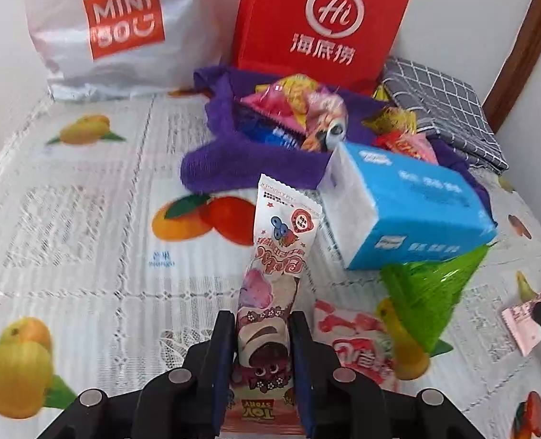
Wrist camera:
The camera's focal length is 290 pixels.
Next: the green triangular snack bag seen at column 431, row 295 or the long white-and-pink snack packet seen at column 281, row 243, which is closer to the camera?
The long white-and-pink snack packet.
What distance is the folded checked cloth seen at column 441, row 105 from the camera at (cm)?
48.6 centimetres.
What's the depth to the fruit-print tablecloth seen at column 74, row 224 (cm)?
17.8 centimetres.
